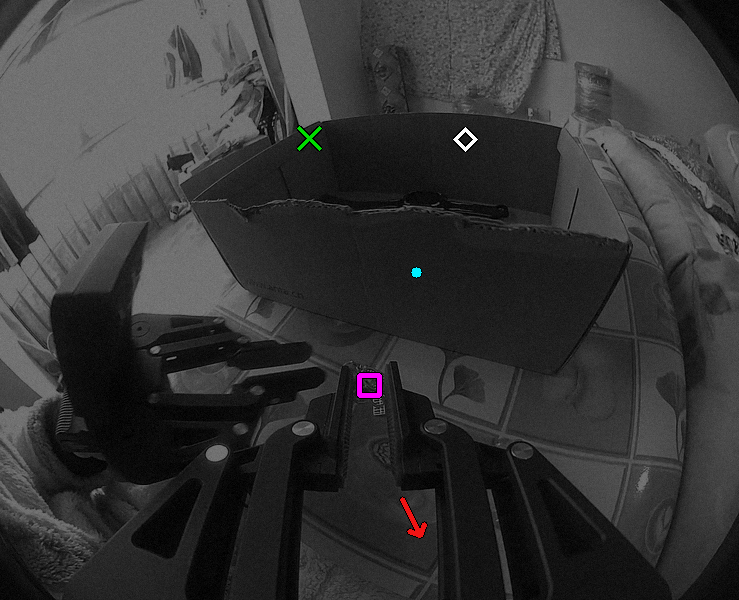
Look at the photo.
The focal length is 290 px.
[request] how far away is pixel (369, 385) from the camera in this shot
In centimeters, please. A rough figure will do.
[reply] ~19 cm.
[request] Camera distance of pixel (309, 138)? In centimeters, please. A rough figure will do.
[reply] ~30 cm.
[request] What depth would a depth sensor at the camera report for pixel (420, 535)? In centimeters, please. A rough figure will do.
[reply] ~12 cm.
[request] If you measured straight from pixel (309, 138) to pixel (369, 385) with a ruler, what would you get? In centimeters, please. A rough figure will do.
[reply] ~29 cm.
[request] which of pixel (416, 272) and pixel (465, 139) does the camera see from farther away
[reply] Pixel (465, 139).
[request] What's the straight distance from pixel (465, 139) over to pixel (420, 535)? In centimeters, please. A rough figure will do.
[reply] ~35 cm.
